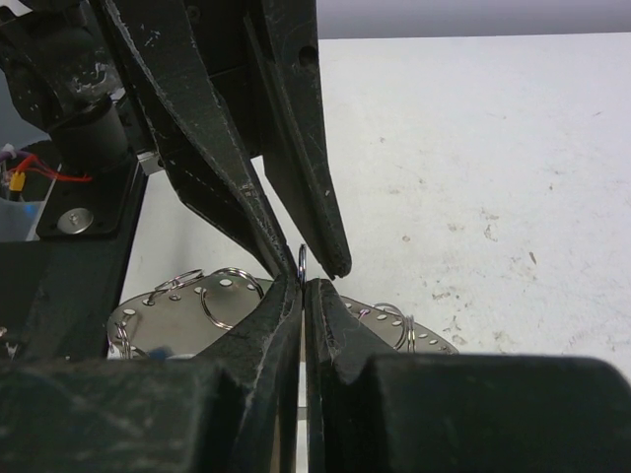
estimated 3D distance, the point at (2, 210) to the point at (75, 333):
16.5 centimetres
the point at (206, 22) to the point at (53, 277) straight line:
28.4 centimetres
camera-to-point at (206, 22) distance:
14.6 centimetres
the point at (452, 149) camera range:
46.1 centimetres
Distance (the point at (93, 407), the point at (452, 149)):
47.1 centimetres
